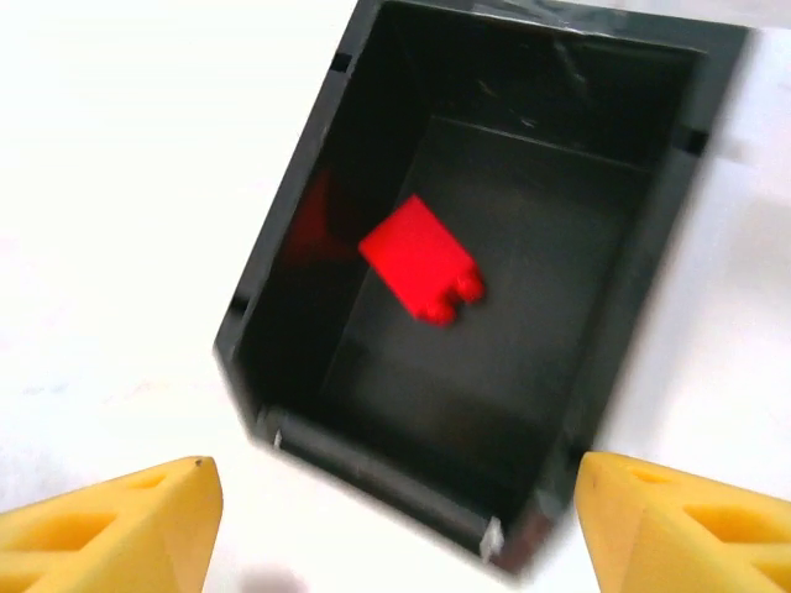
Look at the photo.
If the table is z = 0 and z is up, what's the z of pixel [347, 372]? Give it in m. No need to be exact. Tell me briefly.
Relative to the table, the height of pixel [347, 372] is 0.00 m.
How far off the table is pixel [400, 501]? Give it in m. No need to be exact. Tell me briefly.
Relative to the table, the height of pixel [400, 501] is 0.03 m.
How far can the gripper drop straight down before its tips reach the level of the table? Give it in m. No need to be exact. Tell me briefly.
To bring its tips level with the table, the hand must descend 0.12 m.
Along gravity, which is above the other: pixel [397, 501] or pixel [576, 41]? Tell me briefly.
Of pixel [397, 501] and pixel [576, 41], pixel [576, 41] is higher.
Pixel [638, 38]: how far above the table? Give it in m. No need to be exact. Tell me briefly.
Relative to the table, the height of pixel [638, 38] is 0.08 m.
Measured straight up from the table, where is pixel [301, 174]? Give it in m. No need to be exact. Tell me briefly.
Measured up from the table, pixel [301, 174] is at 0.08 m.
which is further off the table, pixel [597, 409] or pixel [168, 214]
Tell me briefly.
Of pixel [597, 409] and pixel [168, 214], pixel [597, 409] is higher.
